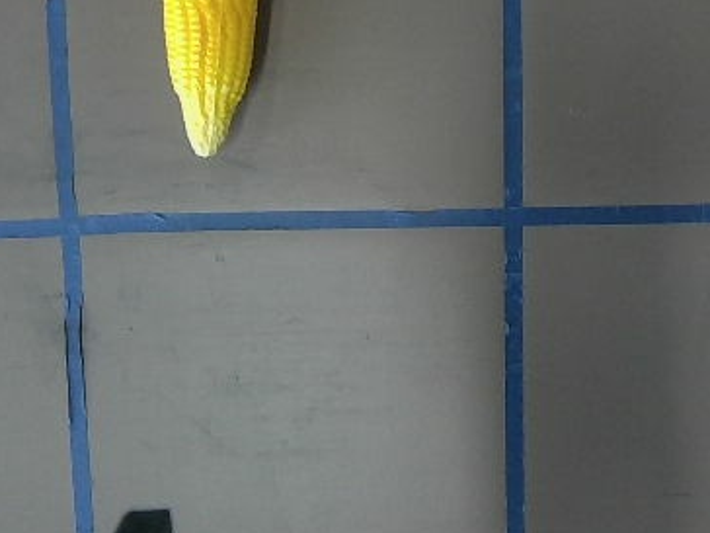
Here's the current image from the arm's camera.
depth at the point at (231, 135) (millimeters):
479
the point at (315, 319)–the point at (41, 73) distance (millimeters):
197
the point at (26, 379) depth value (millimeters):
510
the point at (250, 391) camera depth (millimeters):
501
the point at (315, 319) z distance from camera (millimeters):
491
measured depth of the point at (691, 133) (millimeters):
458
